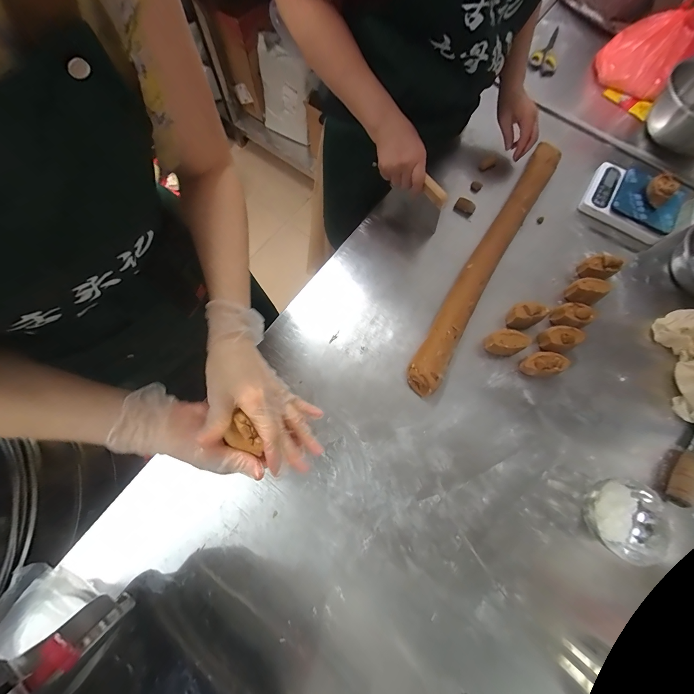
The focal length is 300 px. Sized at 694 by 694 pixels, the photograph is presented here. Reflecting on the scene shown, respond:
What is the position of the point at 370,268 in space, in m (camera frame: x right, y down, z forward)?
(0.047, -0.158, 0.597)

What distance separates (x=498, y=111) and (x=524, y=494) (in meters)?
0.761

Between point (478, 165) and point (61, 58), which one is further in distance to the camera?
point (478, 165)

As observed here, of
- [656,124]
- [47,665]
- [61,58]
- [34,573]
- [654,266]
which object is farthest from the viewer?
[656,124]

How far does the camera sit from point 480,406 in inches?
20.48

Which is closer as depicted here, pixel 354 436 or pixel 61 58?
pixel 61 58

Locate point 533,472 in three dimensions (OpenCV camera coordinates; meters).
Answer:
(0.308, 0.208, 0.488)

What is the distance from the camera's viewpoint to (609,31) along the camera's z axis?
0.817 m

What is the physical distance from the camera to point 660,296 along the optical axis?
2.109 ft

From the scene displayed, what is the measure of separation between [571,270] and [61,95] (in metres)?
0.762

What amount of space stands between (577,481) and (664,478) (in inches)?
5.05

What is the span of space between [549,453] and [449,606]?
28.3cm

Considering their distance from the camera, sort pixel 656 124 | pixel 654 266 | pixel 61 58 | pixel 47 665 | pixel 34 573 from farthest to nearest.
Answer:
pixel 656 124 → pixel 654 266 → pixel 34 573 → pixel 47 665 → pixel 61 58

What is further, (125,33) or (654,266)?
(654,266)

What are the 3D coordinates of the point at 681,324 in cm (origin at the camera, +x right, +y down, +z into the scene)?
(61.4, -4.2, 54.3)

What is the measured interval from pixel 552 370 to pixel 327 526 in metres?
0.452

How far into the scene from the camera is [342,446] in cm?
49.4

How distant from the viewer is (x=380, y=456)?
0.491m

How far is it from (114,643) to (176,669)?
0.093 metres

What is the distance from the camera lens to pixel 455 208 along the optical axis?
642mm

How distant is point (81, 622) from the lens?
34.9 cm

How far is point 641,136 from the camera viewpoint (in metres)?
0.708

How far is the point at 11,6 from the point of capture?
0.147m
